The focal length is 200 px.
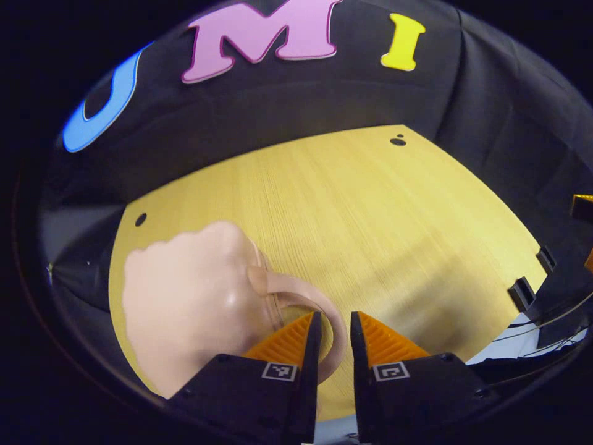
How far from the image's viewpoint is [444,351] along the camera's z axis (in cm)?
13.4

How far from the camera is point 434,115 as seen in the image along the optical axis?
41.4cm

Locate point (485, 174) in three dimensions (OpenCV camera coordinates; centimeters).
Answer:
(74.4, -23.4, 50.2)

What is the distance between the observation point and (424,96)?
367 millimetres

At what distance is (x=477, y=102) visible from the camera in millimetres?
290

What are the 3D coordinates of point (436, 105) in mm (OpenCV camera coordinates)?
(389, -410, 377)

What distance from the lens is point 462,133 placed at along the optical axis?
41.3cm

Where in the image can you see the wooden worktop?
(373, 210)

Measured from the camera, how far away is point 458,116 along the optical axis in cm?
37.1

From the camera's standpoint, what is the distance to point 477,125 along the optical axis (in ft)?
1.174

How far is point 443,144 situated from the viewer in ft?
1.610
